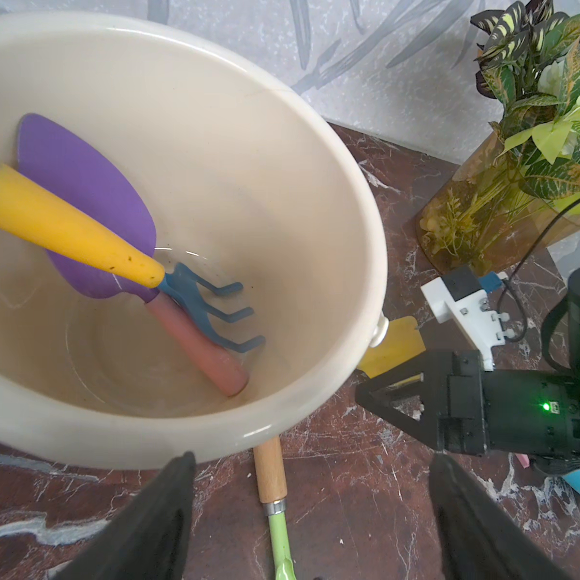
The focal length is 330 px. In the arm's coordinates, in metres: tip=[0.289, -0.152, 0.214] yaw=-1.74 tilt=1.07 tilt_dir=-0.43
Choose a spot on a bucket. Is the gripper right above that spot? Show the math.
Bucket: pixel (290, 166)
Going straight down, the gripper lands at: (199, 487)
Offset right in the image ~ 0.009 m
Offset up in the image ~ 0.185 m
Image right, in the arm's axes = (cos(yaw), sin(yaw)) = (cos(-1.74), sin(-1.74)) = (-0.168, -0.986)
Image up, in the arm's axes = (-sin(yaw), cos(yaw)) = (0.986, -0.168)
Move = offset right * image right + offset up * image up = 0.009 * (-0.168, -0.986) + 0.185 * (0.986, -0.168) = (0.181, -0.040) m
Goal = tip + move = (0.289, -0.152) + (0.181, -0.040) = (0.470, -0.192) m
Distance to move = sqrt(0.181**2 + (-0.040)**2) = 0.185 m
Lined up (within 0.02 m)? 0.185 >= 0.02, so no
